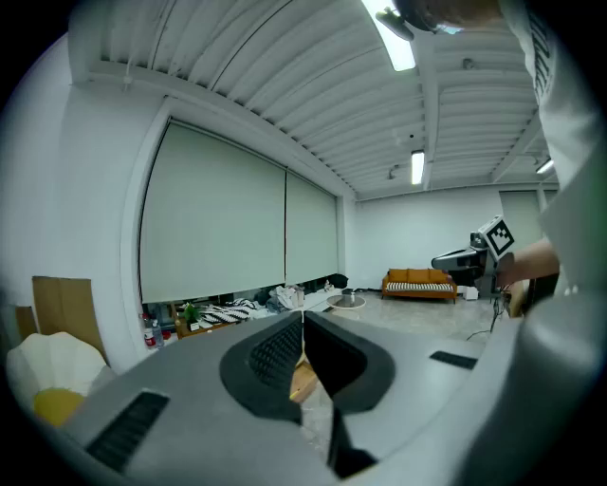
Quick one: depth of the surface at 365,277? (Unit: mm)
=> 3924 mm.
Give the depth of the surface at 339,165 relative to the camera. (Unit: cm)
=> 270.8 cm.
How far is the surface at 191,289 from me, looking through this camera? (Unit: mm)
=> 1152 mm.
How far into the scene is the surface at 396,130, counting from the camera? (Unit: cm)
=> 153.4 cm.
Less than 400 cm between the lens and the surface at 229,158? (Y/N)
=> Y.
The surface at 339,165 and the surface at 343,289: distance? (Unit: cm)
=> 272.1 cm.
